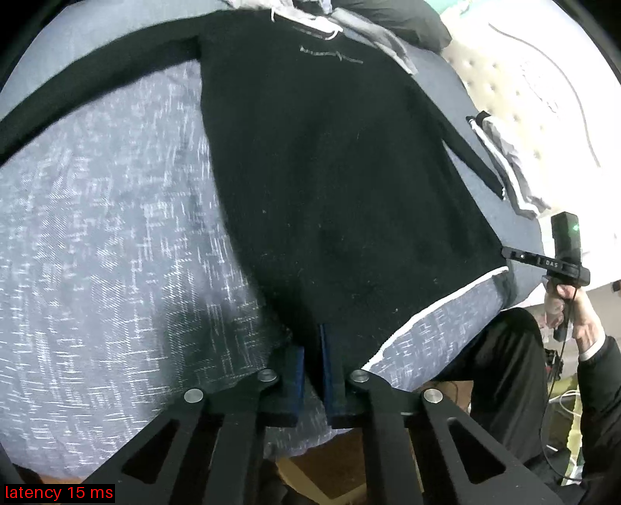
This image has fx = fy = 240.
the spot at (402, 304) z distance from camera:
209 millimeters
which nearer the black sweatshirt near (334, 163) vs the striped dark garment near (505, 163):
the black sweatshirt
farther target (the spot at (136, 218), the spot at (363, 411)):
the spot at (136, 218)
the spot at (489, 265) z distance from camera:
306 millimeters
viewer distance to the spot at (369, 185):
238 millimeters
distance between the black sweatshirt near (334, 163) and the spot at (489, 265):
293 millimeters
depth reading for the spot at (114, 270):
119 millimeters
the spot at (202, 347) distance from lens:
136 millimeters
